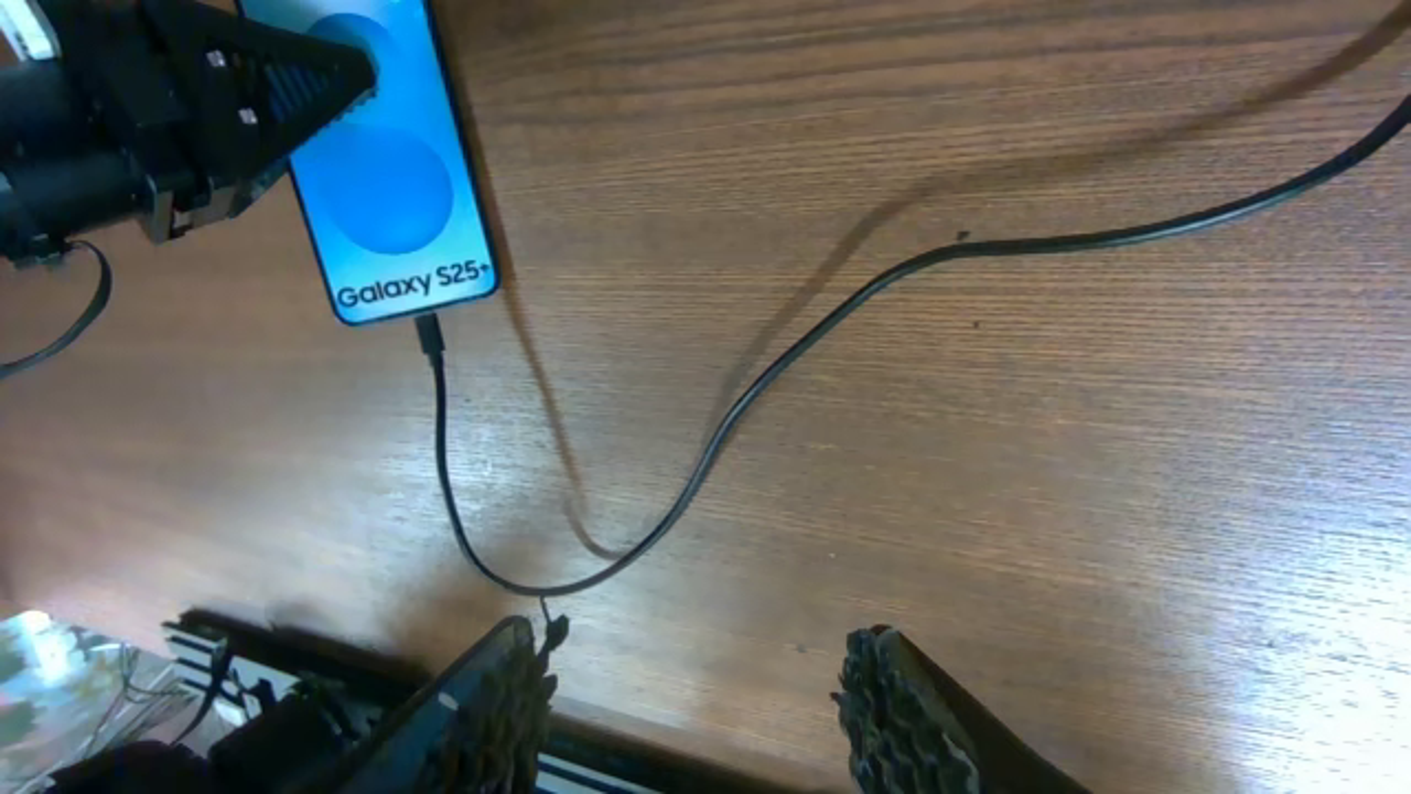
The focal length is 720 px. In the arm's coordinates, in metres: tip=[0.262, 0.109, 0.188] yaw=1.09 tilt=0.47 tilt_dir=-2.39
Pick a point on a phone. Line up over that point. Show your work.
Phone: pixel (384, 179)
Where the gripper would land: (930, 357)
Gap right in the picture ≈ -0.237 m
Gap up in the picture ≈ 0.065 m
Picture right, in the arm's axes = (cos(yaw), sin(yaw)) = (cos(1.09), sin(1.09)) = (0.462, 0.887)
Picture up, in the arm's axes = (-sin(yaw), cos(yaw)) = (-0.887, 0.462)
Move = gap right × picture right + gap up × picture up = -0.237 × (0.462, 0.887) + 0.065 × (-0.887, 0.462) = (-0.167, -0.180) m
New position = tip + move = (0.262, 0.109) + (-0.167, -0.180) = (0.095, -0.071) m
Distance to move = √((-0.167)² + (-0.180)²) = 0.246 m
Lined up to begin with (within 0.02 m)? 0.246 ≥ 0.02, so no
